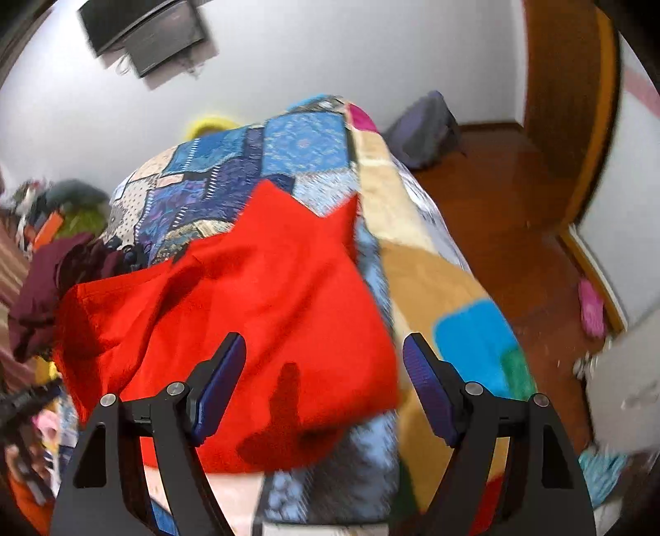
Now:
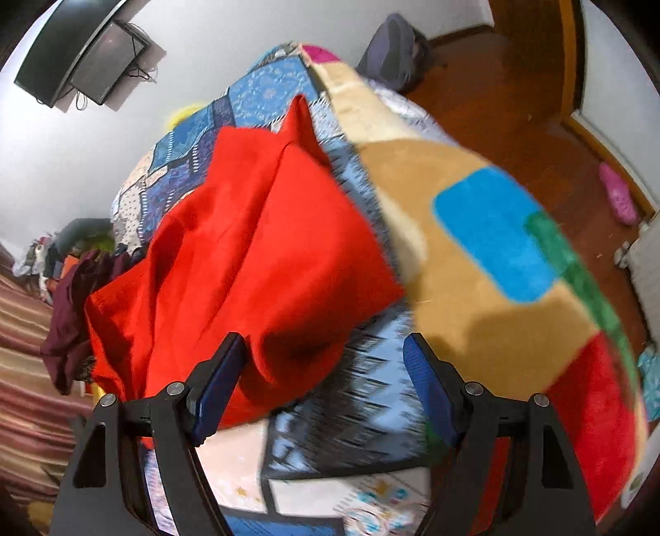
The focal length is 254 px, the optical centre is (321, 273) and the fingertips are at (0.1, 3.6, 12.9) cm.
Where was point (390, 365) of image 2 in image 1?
[376, 451]
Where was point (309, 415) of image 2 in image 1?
[304, 478]
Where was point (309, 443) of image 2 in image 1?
[301, 499]
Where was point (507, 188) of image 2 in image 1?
[496, 322]
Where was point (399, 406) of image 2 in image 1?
[377, 482]
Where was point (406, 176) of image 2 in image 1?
[418, 293]
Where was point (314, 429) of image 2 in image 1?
[307, 489]
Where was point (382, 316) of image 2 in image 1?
[378, 413]
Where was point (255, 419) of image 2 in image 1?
[254, 472]
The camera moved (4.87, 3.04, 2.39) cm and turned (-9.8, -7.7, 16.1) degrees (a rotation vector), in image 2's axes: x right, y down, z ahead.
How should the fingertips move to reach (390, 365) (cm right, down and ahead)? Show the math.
Same point in image 1: (376, 451)
Lens distortion: too large to triangulate
Estimated depth ≈ 12.8 cm
Right of the camera ≈ 3.7 cm
Down from the camera ≈ 5.0 cm
From the fingertips = (right, down, depth) - fingertips = (3.7, 5.0, 12.8) - (0.1, 3.6, 12.9) = (3.6, 1.4, -0.1) cm
Would the fingertips close on that exact spot? maybe
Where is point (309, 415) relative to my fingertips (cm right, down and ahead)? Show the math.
Same point in image 1: (304, 478)
Lens distortion: too large to triangulate
Estimated depth ≈ 12.6 cm
Right of the camera ≈ -0.7 cm
Down from the camera ≈ 7.9 cm
From the fingertips = (right, down, depth) - fingertips = (-0.7, 7.9, 12.6) - (0.1, 3.6, 12.9) = (-0.8, 4.3, -0.3) cm
Would the fingertips close on that exact spot? no
